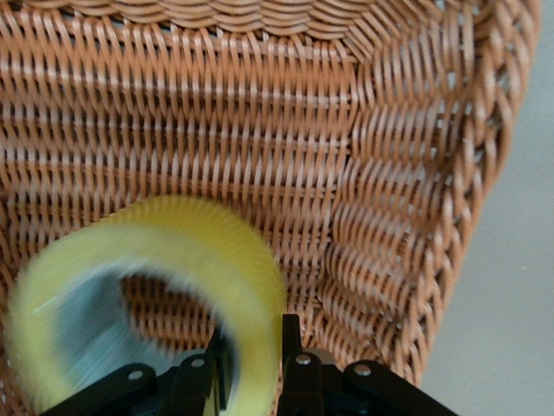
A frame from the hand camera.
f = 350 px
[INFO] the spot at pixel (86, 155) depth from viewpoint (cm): 17.2
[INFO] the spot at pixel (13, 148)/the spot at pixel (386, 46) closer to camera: spot at pixel (386, 46)
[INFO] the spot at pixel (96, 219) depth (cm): 18.2
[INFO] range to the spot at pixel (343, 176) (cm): 17.4
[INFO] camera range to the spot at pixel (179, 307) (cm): 19.7
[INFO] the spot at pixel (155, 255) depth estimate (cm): 12.2
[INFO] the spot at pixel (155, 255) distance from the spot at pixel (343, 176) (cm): 9.8
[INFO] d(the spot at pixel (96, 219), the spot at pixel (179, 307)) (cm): 6.5
